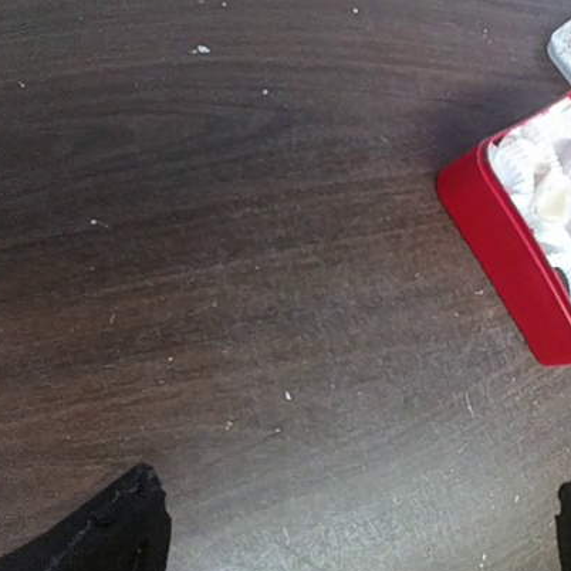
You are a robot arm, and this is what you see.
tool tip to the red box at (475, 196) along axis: 243mm
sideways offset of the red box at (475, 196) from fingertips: 76mm right
